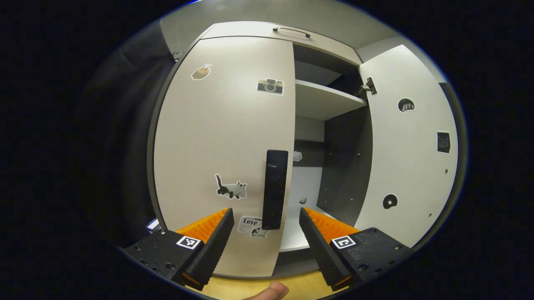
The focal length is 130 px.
(1) How wide must the gripper open to fit around the handle seen at column 277, row 155?
Solution: 0.029 m
(2) Depth to the handle seen at column 277, row 155, please.
Solution: 0.179 m
